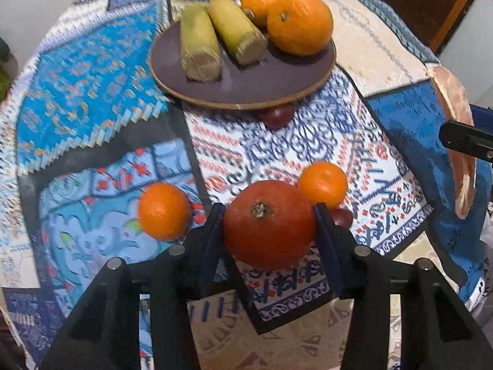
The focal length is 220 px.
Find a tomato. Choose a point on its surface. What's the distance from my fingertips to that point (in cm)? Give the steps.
Where the fingertips would meet: pixel (270, 209), depth ≈ 13.1 cm
Tomato: pixel (269, 224), depth ≈ 9.7 cm
Forward = object depth − fingertip depth = 9.7 − 13.1 = -3.4 cm
Right of the fingertips ≈ -0.1 cm
Down from the fingertips ≈ -0.2 cm
Distance = √(forward² + right² + down²) = √((-3.4)² + (-0.1)² + (-0.2)²) = 3.4 cm
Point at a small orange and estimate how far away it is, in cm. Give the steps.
Position in the image: (322, 182)
Opposite edges: (301, 173), (345, 195)
Size in pixels = √((345 − 301)² + (195 − 173)²) = 49 px
Physical size ≈ 3.2 cm
Distance = focal length × physical size ÷ size in pixels = 220 × 3.2 ÷ 49 = 14.4 cm
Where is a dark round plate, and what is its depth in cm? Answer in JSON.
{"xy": [281, 79], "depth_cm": 19.8}
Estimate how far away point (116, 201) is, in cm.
13.6
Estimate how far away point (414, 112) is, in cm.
21.3
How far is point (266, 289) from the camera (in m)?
0.12
